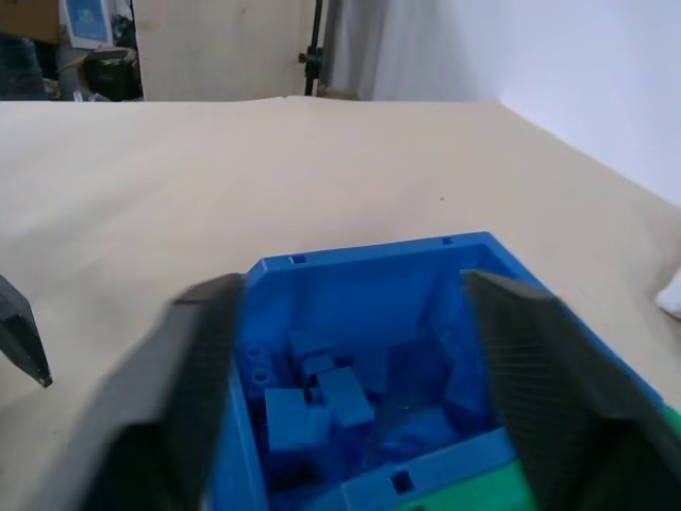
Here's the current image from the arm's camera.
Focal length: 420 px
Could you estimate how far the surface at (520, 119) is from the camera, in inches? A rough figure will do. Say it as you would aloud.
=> Twenty-nine inches
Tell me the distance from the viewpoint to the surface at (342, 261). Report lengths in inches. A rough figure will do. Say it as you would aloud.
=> Eight inches
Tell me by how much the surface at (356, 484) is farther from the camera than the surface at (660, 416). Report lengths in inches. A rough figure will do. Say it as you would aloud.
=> Three inches
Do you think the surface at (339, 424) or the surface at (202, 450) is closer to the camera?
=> The surface at (202, 450)
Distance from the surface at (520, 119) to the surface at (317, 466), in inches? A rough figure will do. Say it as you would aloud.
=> Twenty-eight inches
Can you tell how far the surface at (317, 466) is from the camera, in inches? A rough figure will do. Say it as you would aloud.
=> Eight inches
